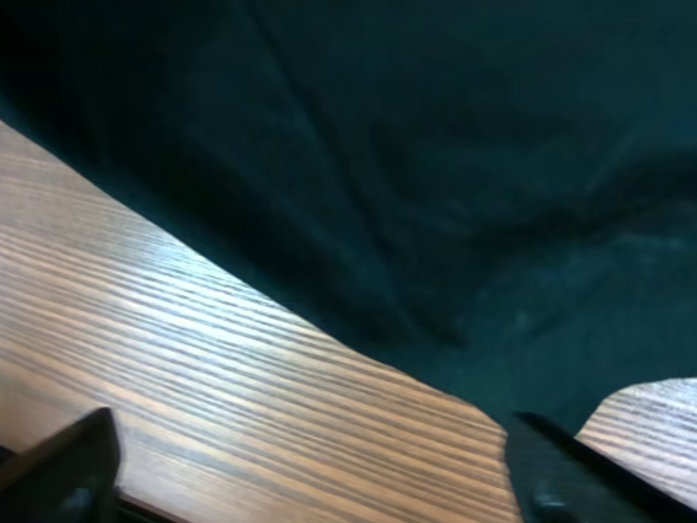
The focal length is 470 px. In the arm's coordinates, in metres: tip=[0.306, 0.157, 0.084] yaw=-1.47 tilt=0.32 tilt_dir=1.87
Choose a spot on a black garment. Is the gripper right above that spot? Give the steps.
Black garment: at (482, 173)
Spot straight below the gripper: (405, 236)
Error right in the picture ≈ 0.023 m
Error up in the picture ≈ 0.032 m
Picture right, in the arm's axes = (cos(yaw), sin(yaw)) = (cos(-1.47), sin(-1.47)) = (0.101, -0.995)
Picture up, in the arm's axes = (-sin(yaw), cos(yaw)) = (0.995, 0.101)
Move = error right · picture right + error up · picture up = 0.023 · (0.101, -0.995) + 0.032 · (0.995, 0.101) = (0.034, -0.020) m
Target = tip + move = (0.306, 0.157) + (0.034, -0.020) = (0.340, 0.137) m
Distance to move = √(0.034² + (-0.020)²) = 0.039 m
Lined up (within 0.02 m)? 0.039 ≥ 0.02, so no
